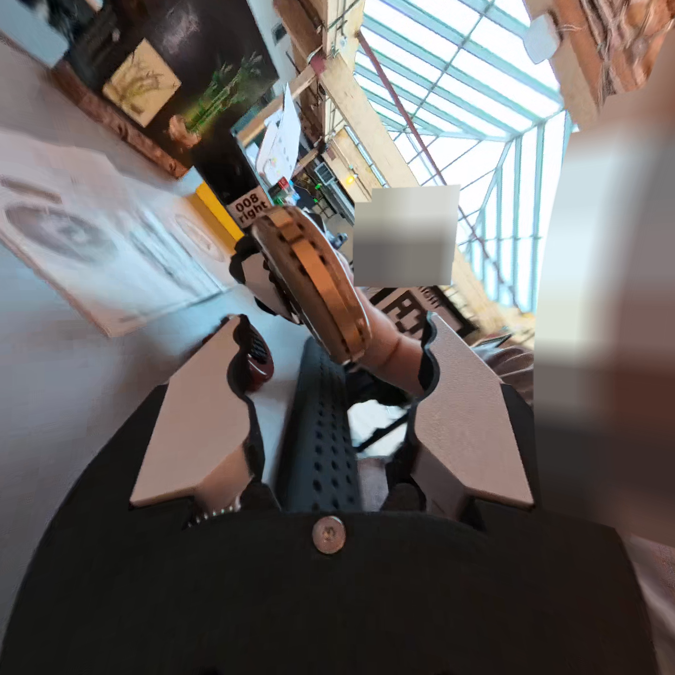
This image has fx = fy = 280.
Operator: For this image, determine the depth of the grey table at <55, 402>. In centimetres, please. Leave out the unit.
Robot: 13
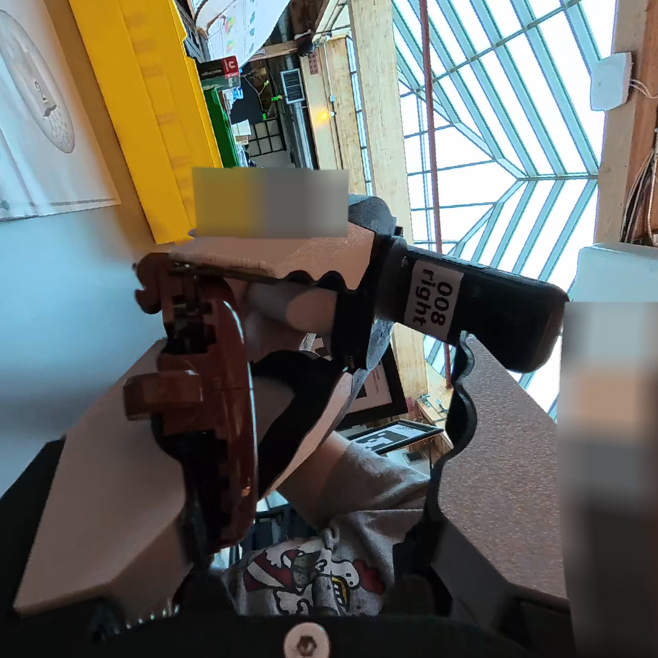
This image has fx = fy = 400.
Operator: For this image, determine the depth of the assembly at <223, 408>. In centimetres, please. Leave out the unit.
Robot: 8
